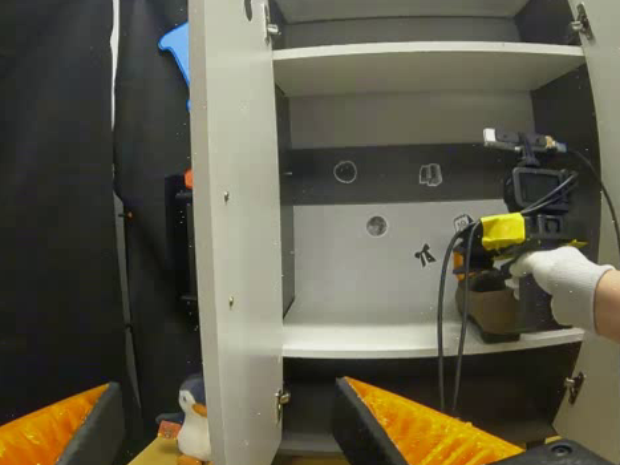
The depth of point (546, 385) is 65.7 centimeters.
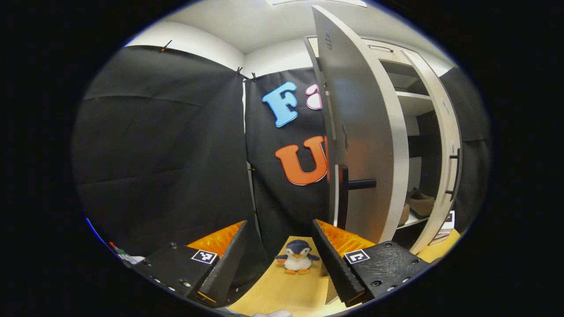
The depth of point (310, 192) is 95.8 centimeters.
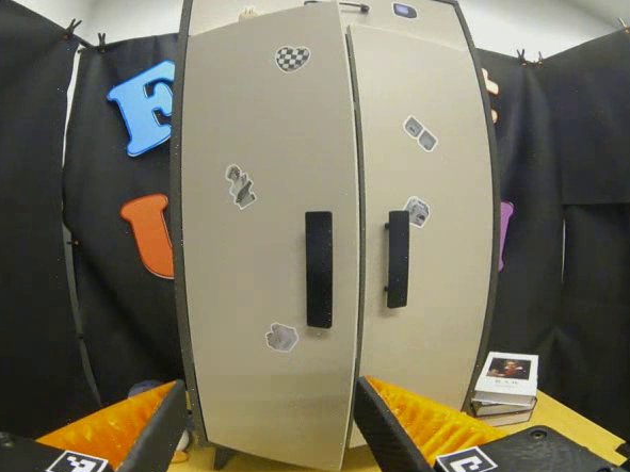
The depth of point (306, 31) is 38.3 centimeters.
